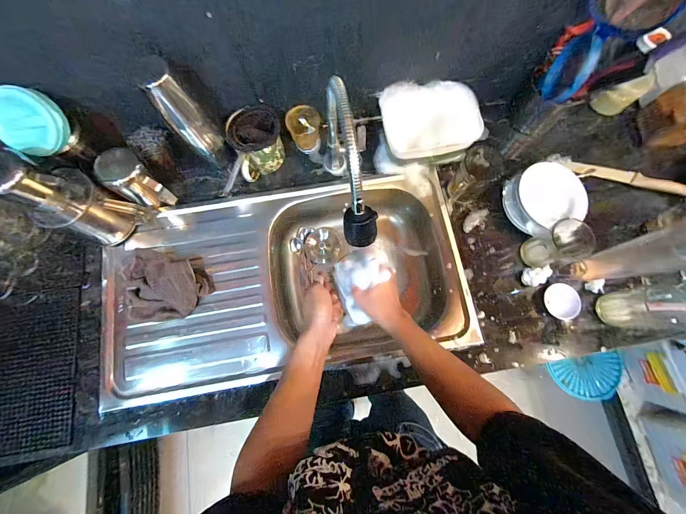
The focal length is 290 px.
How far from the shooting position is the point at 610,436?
4.289 feet

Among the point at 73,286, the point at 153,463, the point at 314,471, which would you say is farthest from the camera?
the point at 153,463

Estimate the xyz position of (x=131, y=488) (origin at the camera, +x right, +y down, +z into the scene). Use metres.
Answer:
(-0.775, 0.849, 1.078)

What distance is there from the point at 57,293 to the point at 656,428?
1870 mm

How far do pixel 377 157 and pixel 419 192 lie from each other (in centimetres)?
12.5

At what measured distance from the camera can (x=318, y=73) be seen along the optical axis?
0.587 m

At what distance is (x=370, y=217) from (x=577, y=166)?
0.565 metres

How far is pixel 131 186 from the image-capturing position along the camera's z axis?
59.9 centimetres

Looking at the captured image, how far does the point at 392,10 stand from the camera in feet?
1.721

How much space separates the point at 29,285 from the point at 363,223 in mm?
667

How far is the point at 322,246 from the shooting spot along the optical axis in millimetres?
745

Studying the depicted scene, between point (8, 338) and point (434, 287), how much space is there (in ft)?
2.989

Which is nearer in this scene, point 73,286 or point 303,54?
point 303,54

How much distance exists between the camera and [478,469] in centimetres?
38.4

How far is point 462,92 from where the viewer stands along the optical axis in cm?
60.9

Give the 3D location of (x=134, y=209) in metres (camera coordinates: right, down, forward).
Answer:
(-0.424, -0.096, 0.599)

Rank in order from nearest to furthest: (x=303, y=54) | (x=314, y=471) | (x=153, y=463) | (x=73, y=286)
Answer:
(x=314, y=471)
(x=303, y=54)
(x=73, y=286)
(x=153, y=463)

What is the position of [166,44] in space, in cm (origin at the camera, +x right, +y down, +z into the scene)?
(-28.8, -34.8, 48.1)

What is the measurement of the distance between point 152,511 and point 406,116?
167.3cm

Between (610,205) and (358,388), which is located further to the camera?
(610,205)

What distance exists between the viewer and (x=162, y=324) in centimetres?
59.2

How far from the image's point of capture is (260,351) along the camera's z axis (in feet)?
1.949

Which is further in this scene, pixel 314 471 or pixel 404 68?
pixel 404 68
